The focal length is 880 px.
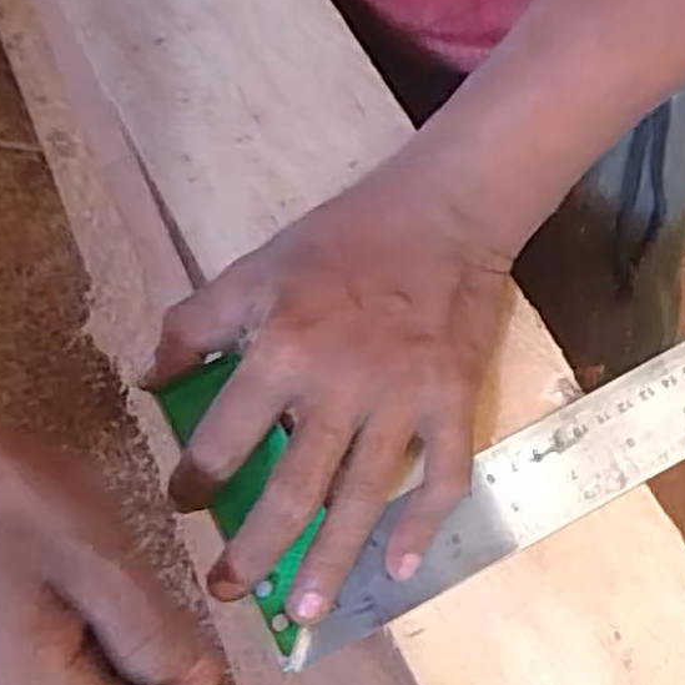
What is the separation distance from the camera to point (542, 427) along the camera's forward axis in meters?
0.332

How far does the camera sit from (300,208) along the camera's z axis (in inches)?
15.59

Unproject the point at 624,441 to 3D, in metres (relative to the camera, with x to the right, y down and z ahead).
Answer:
(0.107, 0.037, 0.323)

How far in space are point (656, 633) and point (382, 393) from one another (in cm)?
12.9

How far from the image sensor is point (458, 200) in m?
0.320

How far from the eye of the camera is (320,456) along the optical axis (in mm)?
291

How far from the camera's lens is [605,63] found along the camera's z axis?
0.306 m

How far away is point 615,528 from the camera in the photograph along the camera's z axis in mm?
309

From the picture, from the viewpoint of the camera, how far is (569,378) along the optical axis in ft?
1.116

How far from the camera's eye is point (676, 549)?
11.91 inches

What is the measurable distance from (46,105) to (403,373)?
0.560 m

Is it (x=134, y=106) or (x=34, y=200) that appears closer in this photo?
(x=134, y=106)

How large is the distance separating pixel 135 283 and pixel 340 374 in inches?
15.42

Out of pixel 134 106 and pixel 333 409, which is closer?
pixel 333 409

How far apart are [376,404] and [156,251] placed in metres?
0.331

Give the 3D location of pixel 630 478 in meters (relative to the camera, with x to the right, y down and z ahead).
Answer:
(0.108, 0.051, 0.316)

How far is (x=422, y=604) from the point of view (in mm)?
310

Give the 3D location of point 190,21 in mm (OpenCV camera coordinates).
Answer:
(-67, -144, 444)

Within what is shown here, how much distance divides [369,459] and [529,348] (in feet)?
0.296

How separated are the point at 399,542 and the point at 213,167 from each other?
0.189 m

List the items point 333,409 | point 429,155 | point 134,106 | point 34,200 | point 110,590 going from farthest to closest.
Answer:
point 34,200
point 134,106
point 429,155
point 333,409
point 110,590

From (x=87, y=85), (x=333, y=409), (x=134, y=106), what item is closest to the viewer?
(x=333, y=409)

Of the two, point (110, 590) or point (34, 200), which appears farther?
point (34, 200)
